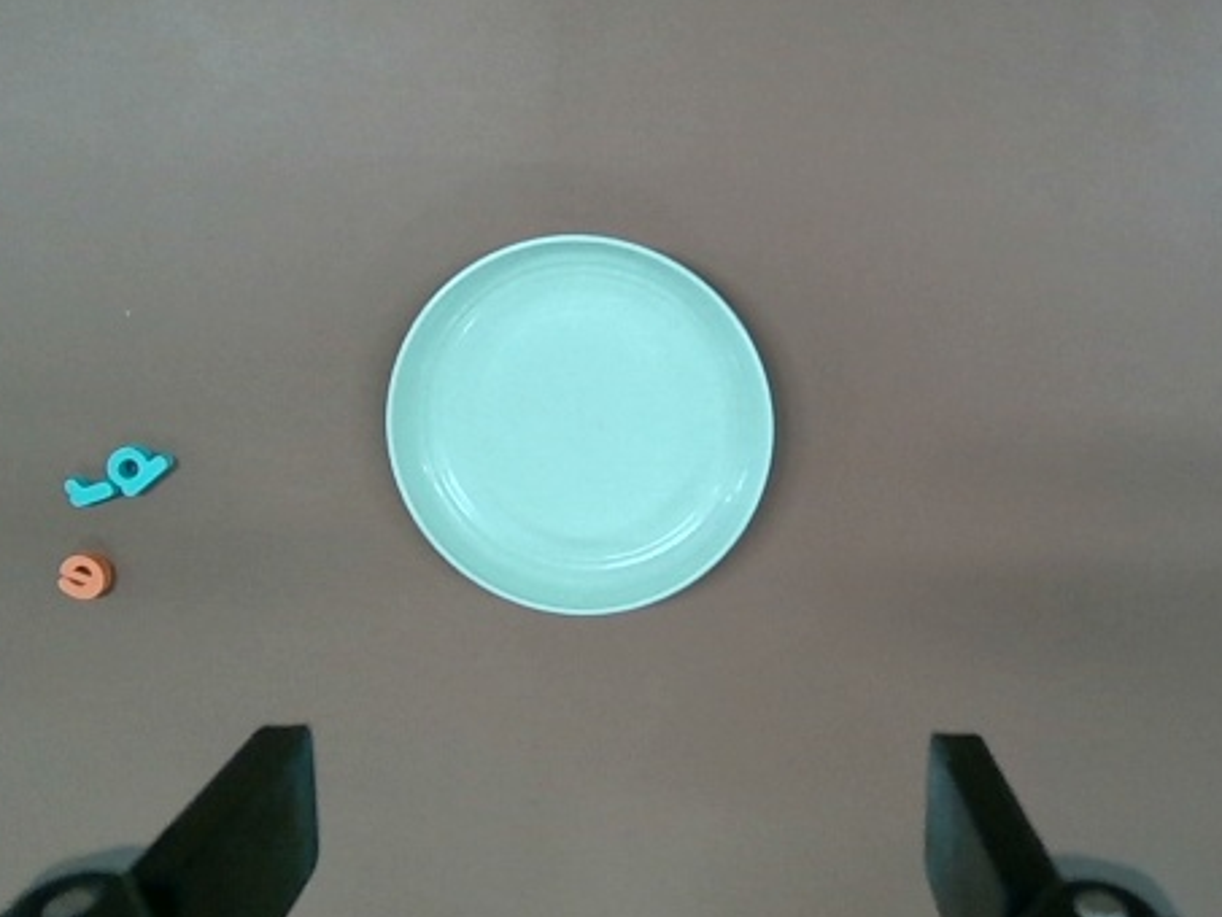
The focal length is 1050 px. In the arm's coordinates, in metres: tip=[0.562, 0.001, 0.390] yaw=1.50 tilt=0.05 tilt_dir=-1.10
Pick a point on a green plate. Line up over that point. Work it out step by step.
Green plate: pixel (575, 392)
Spot straight below the gripper: (706, 385)
Offset right in the picture ≈ -0.068 m
Offset up in the picture ≈ -0.004 m
Picture right, in the arm's axes = (cos(yaw), sin(yaw)) = (cos(1.50), sin(1.50)) = (0.071, 0.997)
Picture up, in the arm's axes = (-sin(yaw), cos(yaw)) = (-0.997, 0.071)
Move = offset right × picture right + offset up × picture up = -0.068 × (0.071, 0.997) + (-0.004) × (-0.997, 0.071) = (-0.001, -0.068) m
Goal = tip + move = (0.562, 0.001) + (-0.001, -0.068) = (0.561, -0.067) m
Length of the move = √((-0.001)² + (-0.068)²) = 0.068 m
Lined up before moving (within 0.02 m)? 0.068 ≥ 0.02, so no
